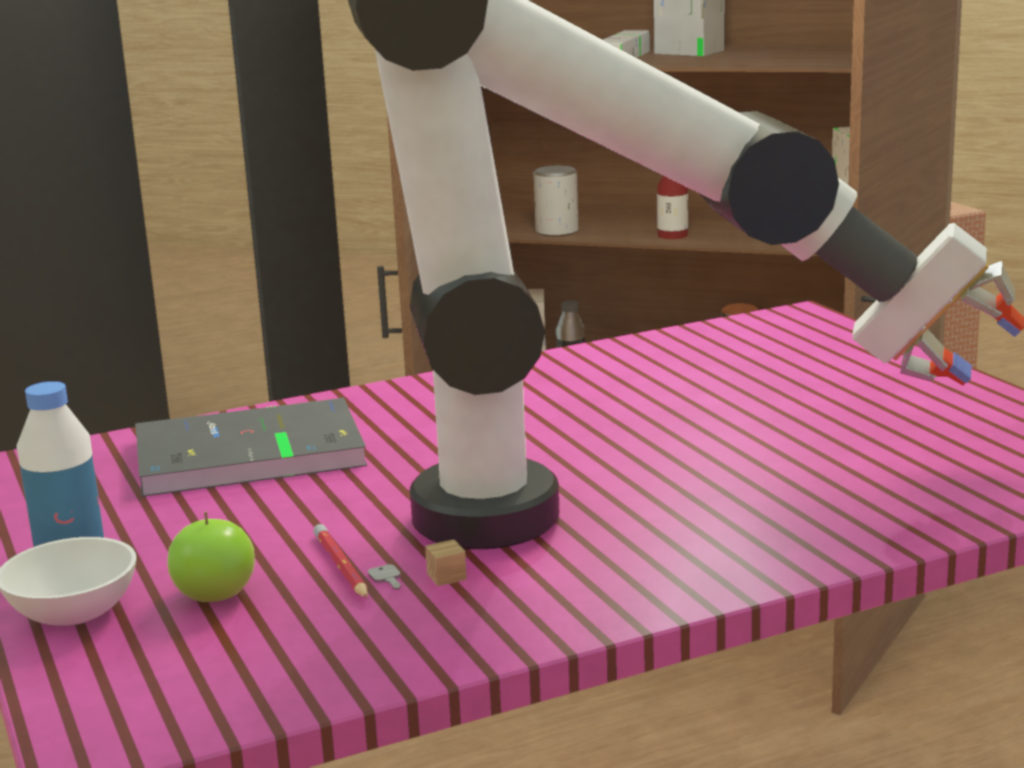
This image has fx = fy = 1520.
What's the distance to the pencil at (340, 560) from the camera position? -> about 1.2 metres
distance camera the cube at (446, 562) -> about 1.2 metres
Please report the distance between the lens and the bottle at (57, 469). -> about 1.2 metres
